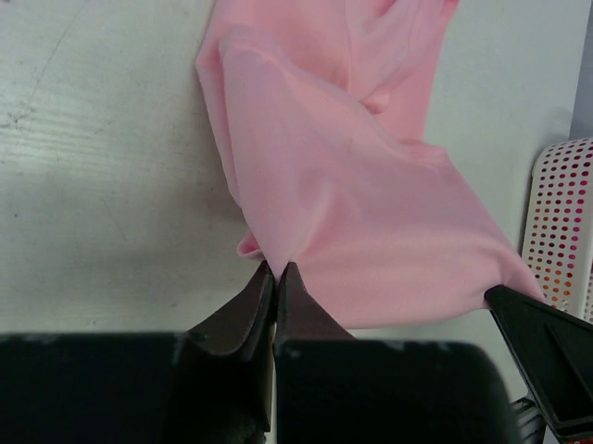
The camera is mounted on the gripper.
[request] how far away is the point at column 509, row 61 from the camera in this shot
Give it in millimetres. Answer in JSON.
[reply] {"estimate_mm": 442}
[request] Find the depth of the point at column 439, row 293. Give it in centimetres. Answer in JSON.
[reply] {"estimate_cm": 21.5}
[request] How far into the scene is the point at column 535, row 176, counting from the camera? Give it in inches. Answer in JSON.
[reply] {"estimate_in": 19.6}
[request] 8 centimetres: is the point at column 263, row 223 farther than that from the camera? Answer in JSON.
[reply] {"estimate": true}
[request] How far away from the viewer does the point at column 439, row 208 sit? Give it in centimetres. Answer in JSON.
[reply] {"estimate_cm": 23.8}
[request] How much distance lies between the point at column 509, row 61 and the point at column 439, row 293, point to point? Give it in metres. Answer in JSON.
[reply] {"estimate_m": 0.377}
